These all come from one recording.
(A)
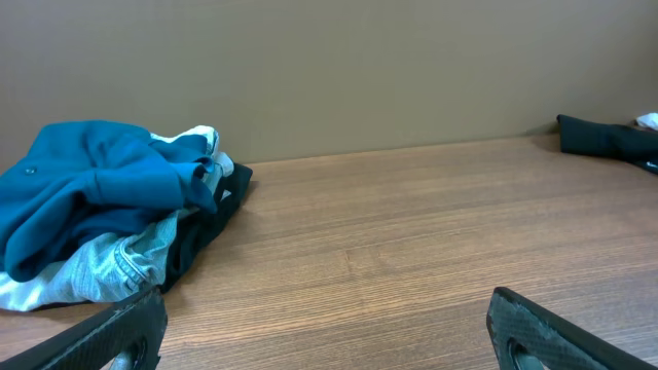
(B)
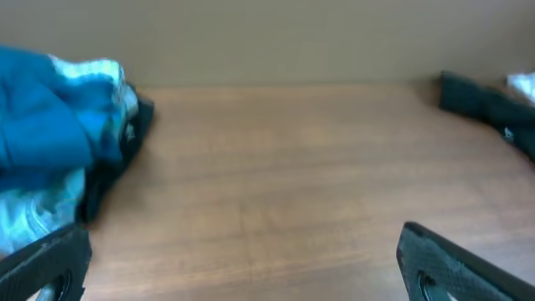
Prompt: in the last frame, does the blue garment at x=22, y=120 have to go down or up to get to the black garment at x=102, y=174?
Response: down

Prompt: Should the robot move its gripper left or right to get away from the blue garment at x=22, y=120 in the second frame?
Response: right

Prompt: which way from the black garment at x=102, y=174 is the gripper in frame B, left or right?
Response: right

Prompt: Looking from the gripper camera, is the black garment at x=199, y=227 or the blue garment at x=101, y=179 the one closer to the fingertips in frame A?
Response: blue garment

